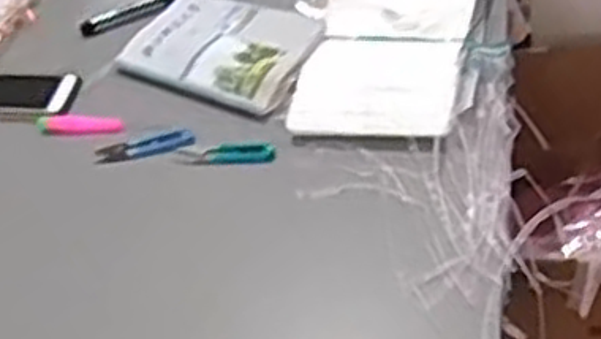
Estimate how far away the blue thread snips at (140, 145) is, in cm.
103.1
